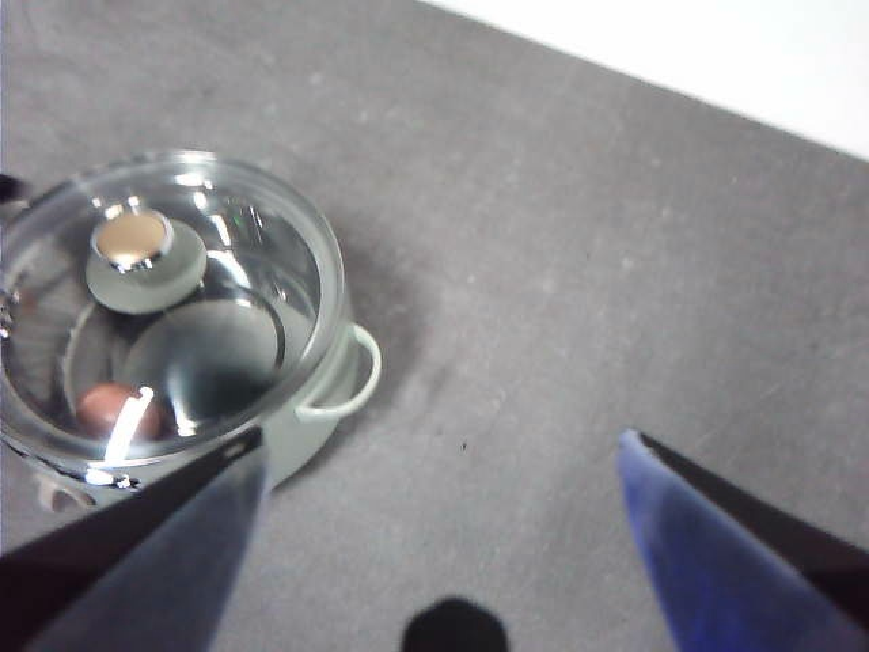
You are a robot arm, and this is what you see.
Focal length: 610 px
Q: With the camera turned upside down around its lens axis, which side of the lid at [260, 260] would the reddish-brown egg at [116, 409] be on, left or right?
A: Right.
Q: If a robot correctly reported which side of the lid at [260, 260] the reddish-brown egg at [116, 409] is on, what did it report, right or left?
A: Left.
